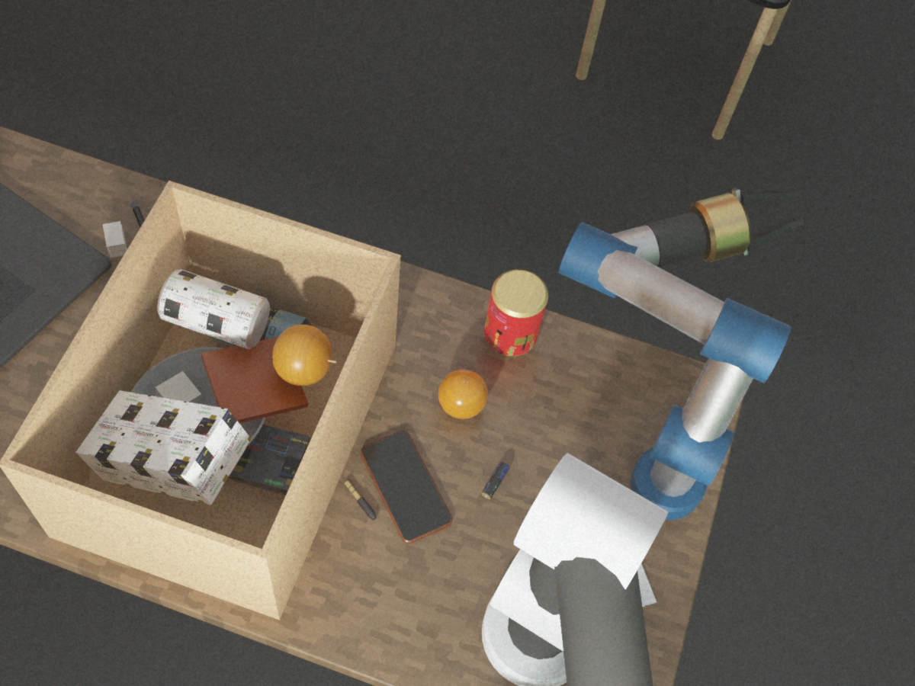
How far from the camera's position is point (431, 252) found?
2557mm

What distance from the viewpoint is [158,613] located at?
82.64 inches

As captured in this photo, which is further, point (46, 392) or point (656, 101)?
point (656, 101)

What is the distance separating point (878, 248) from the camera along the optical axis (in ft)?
8.734

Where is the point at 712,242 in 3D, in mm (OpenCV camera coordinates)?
(317, -126, 1383)

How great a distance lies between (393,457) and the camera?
56.12 inches

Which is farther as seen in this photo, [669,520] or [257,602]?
[669,520]

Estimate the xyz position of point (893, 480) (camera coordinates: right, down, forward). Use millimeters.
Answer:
(924, 292, 2357)

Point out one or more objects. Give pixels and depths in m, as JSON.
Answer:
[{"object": "box", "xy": [271, 460], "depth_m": 1.367}]

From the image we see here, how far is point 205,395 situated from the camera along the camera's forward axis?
1414 millimetres

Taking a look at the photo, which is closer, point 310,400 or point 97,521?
point 97,521

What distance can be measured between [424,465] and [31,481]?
47.8cm

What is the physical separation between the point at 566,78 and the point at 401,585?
1.831m

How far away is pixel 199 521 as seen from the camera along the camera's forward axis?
136.9 centimetres

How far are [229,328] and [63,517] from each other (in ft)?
0.936

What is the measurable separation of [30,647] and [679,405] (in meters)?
1.307

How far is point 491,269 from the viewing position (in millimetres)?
2547

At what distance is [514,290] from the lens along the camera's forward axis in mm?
1446
